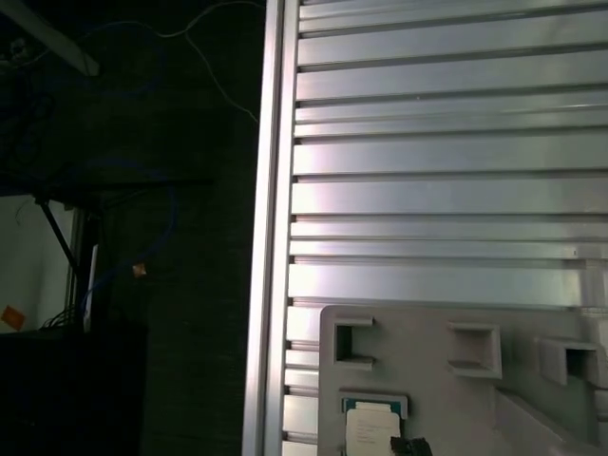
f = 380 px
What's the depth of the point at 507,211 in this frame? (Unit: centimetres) about 33.3 centimetres
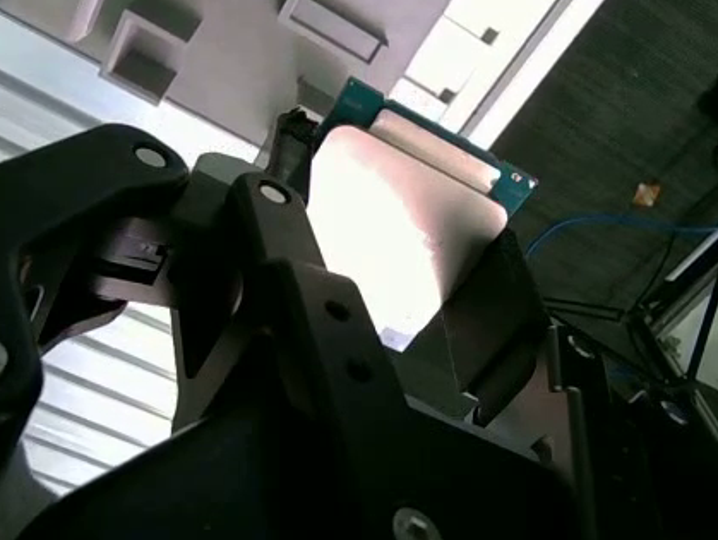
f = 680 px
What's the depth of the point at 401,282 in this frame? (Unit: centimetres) about 15.2 centimetres
